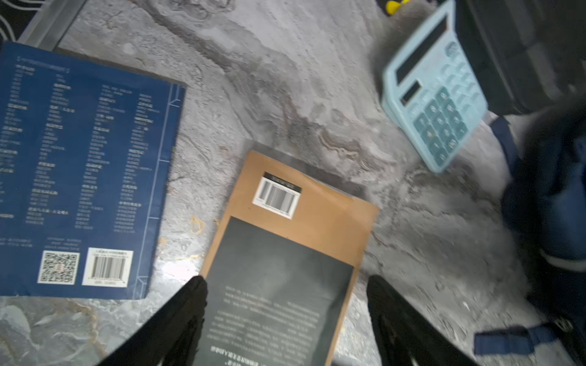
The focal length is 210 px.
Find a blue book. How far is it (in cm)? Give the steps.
Location: (90, 118)
Opposite edges: (84, 297), (92, 63)
Apparent size = sqrt((92 - 84)**2 + (297 - 63)**2) = 234 px
True size ~ 18.7 cm
Distance from the camera = focal length * true size / apparent size = 210 * 18.7 / 234 = 16.8 cm
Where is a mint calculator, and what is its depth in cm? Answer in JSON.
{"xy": [434, 101], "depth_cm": 23.4}
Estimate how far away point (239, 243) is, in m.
0.20
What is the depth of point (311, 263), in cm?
21.0
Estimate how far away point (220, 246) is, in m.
0.19
